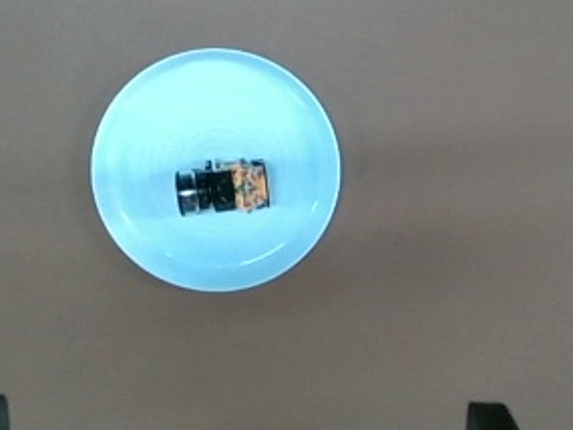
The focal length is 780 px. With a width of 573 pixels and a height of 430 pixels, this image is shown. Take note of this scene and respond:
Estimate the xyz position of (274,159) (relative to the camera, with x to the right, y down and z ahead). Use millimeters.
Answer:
(-9, -43, 594)

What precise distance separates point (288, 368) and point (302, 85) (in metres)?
0.23

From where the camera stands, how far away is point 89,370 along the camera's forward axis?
2.078ft

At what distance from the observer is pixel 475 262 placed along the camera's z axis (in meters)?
0.63

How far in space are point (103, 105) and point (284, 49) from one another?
142mm

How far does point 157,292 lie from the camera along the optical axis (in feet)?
2.03

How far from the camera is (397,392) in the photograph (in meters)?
0.65

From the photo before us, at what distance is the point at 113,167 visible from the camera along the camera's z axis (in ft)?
1.92

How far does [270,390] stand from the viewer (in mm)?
645

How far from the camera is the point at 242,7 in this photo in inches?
22.29

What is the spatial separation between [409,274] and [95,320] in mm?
250

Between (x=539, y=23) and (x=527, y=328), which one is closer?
(x=539, y=23)

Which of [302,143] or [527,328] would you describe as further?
[527,328]

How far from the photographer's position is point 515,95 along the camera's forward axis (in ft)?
1.95

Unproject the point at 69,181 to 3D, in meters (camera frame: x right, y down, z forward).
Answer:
(-0.165, -0.026, 0.594)

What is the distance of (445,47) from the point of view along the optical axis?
22.87 inches

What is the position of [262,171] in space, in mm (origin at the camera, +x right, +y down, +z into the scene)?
(-18, -33, 578)

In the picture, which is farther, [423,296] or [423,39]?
[423,296]

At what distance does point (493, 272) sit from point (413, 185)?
0.322 feet

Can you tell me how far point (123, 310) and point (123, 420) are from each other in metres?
0.09
